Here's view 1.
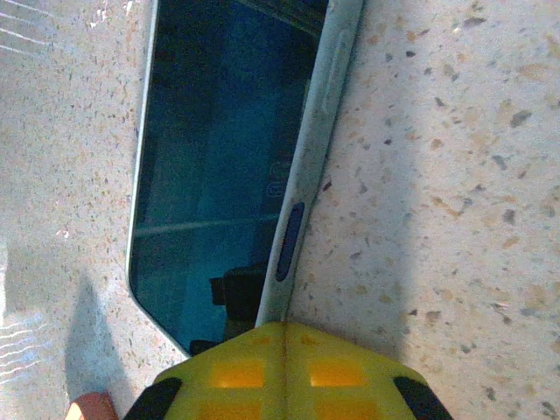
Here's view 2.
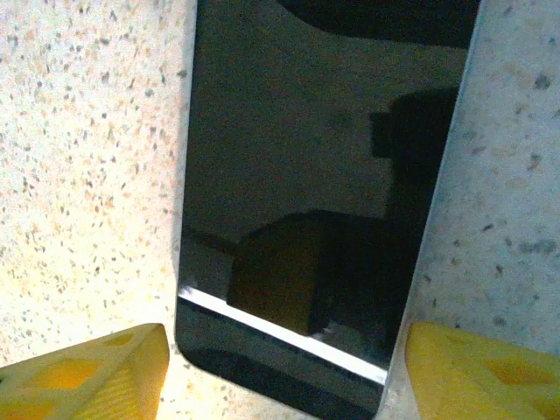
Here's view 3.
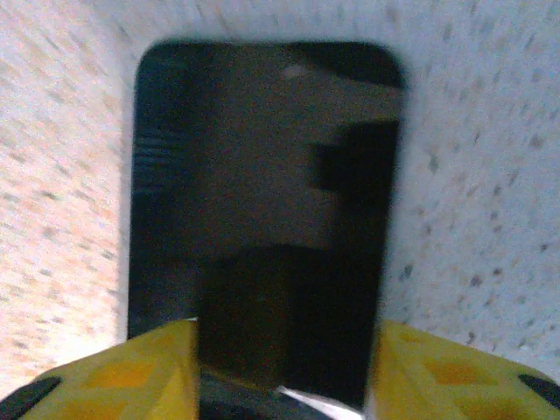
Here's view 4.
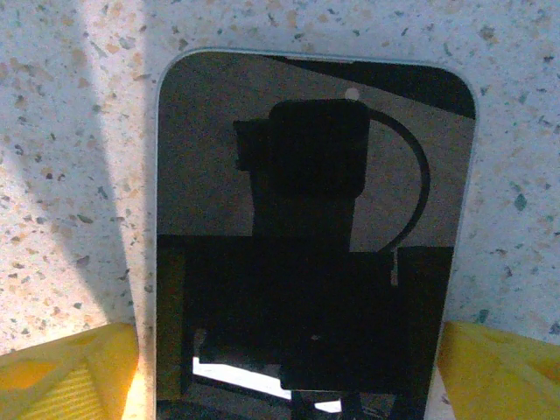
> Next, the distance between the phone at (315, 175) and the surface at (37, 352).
My estimate is 7.4 centimetres.
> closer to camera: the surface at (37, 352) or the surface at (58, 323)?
The surface at (37, 352), it seems.
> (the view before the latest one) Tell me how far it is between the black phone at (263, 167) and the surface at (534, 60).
7.9 centimetres
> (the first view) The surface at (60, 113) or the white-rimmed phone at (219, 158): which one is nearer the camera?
It's the white-rimmed phone at (219, 158).
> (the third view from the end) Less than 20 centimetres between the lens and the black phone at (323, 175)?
yep
